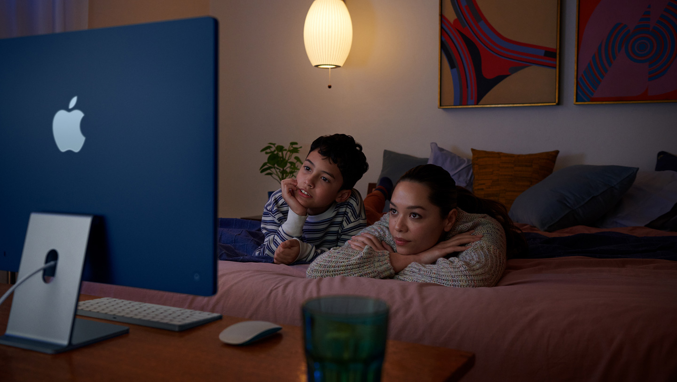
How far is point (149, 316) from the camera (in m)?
0.803
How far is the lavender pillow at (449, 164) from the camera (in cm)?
298.8
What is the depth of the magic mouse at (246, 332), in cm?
68.8
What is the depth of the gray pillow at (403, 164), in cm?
309.4
